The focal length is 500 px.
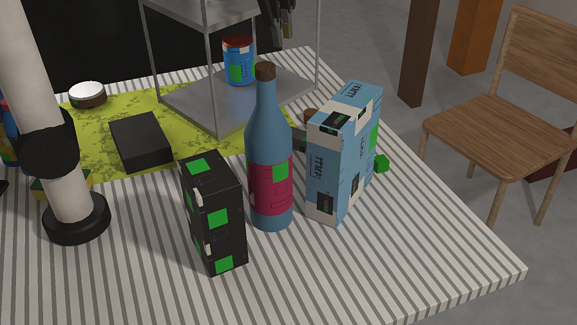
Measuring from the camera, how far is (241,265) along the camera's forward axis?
0.812 metres

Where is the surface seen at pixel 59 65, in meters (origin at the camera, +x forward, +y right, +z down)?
(1.439, -0.659, -0.279)

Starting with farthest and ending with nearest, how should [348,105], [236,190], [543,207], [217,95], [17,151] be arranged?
[543,207], [217,95], [17,151], [348,105], [236,190]

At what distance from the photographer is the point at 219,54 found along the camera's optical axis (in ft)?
5.286

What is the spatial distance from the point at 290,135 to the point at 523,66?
153.9 cm

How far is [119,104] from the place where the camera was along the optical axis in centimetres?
120.1

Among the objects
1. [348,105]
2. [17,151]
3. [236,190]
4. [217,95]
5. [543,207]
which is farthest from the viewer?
[543,207]

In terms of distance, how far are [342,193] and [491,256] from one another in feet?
0.864

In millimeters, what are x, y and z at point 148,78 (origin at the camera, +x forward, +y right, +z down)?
(1296, -363, -216)

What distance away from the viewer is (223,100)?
118.0 centimetres

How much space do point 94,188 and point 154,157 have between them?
0.128 m

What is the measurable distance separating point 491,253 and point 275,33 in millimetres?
508

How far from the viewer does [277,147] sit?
75.9cm

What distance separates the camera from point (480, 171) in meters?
2.460

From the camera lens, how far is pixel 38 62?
0.686 meters

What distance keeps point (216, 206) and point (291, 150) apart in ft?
0.516

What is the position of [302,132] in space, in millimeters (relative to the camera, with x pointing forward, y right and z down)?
(1048, 29, -63)

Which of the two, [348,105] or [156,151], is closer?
[348,105]

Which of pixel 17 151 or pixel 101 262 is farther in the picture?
pixel 17 151

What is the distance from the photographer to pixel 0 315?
2.440 ft

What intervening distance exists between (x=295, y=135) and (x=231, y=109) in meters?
0.193

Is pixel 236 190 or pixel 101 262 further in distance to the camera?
pixel 101 262

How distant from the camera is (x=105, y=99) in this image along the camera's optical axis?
1.202 metres
